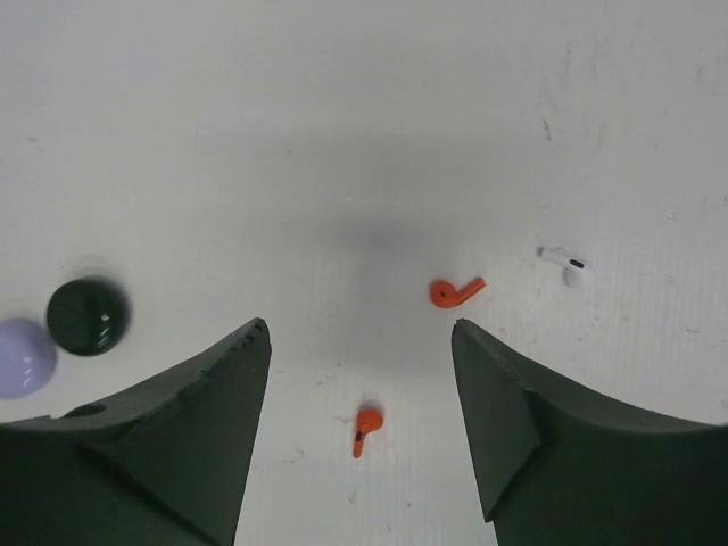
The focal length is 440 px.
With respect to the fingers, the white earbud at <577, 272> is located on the right.
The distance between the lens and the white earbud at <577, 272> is 25.3 centimetres.
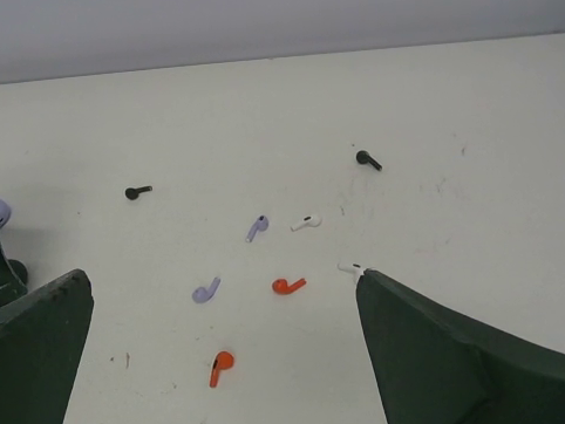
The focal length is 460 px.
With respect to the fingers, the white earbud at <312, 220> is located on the right.
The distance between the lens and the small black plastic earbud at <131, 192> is 56.1 centimetres.
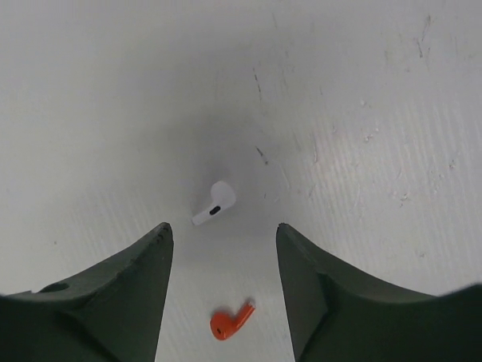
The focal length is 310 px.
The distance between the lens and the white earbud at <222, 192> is 19.0 centimetres.
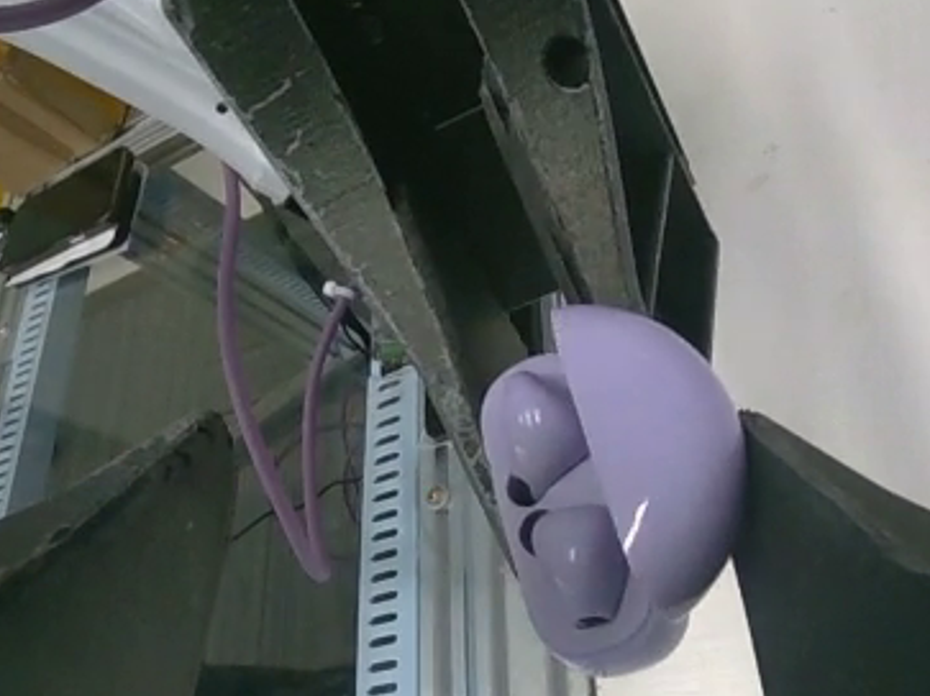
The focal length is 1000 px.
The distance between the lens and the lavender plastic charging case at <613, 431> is 12.9 centimetres.
